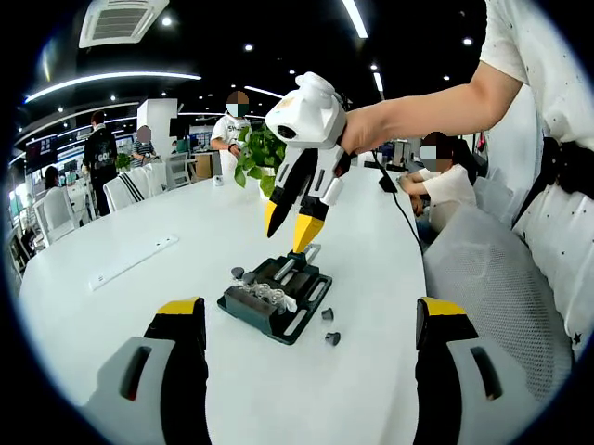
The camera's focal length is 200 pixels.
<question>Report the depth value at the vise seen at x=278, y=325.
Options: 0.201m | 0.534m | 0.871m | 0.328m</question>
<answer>0.201m</answer>
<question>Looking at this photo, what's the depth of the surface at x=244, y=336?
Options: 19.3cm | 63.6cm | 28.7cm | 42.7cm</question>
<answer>19.3cm</answer>
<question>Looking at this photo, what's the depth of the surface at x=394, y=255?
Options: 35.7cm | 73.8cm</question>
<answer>35.7cm</answer>
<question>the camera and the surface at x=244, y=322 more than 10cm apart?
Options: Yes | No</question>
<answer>Yes</answer>
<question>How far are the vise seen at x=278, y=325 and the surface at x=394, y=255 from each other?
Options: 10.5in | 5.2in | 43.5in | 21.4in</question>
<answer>10.5in</answer>
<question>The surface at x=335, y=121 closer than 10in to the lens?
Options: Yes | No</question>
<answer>Yes</answer>
